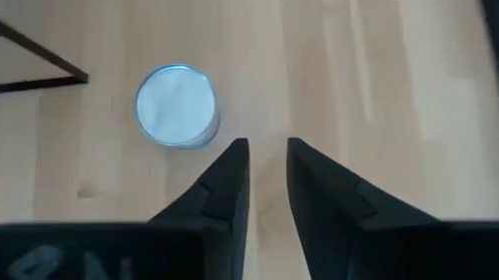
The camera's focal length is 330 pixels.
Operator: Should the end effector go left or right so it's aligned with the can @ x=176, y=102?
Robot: left
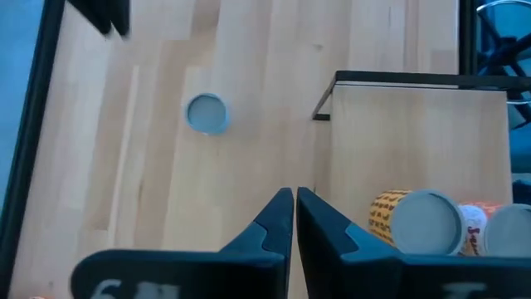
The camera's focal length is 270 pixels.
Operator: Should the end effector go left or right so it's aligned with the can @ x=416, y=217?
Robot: right
